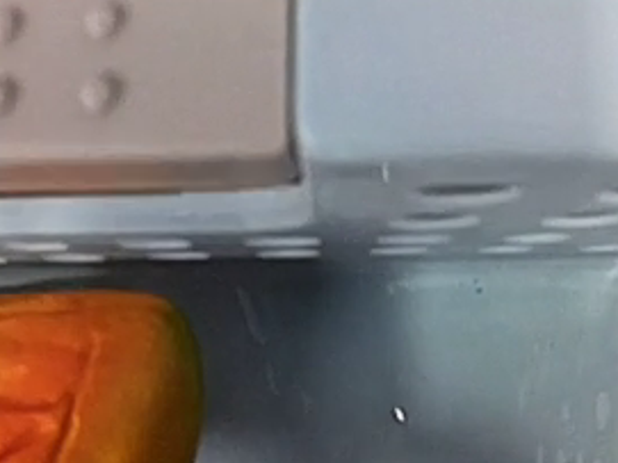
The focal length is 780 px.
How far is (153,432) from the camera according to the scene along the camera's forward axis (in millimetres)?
92

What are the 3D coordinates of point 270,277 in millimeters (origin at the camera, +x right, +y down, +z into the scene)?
(-6, 7, 122)

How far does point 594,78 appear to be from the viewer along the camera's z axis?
0.04 metres

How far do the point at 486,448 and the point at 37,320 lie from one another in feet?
0.23

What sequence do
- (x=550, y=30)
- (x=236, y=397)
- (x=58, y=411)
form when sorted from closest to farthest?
(x=550, y=30) → (x=58, y=411) → (x=236, y=397)

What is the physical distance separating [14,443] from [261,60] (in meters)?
0.07

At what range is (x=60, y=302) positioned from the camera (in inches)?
3.77

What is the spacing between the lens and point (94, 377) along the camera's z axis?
0.09 m

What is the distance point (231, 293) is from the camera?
12.2 centimetres

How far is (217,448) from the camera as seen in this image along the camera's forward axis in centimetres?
12.1

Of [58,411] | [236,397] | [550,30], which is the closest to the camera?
[550,30]

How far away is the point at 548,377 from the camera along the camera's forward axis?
119 millimetres

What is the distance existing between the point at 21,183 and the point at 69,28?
1.2 centimetres

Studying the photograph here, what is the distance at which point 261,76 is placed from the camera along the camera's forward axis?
40 millimetres

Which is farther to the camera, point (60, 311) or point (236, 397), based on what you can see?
point (236, 397)

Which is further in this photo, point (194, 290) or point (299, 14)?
point (194, 290)

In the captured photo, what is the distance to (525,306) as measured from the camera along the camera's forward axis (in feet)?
0.39

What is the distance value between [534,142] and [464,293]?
0.08 m

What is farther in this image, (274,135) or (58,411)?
(58,411)

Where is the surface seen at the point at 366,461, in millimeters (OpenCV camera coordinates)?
(9, 37, 120)

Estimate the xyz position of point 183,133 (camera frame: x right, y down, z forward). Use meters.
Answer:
(-0.007, -0.005, 0.040)
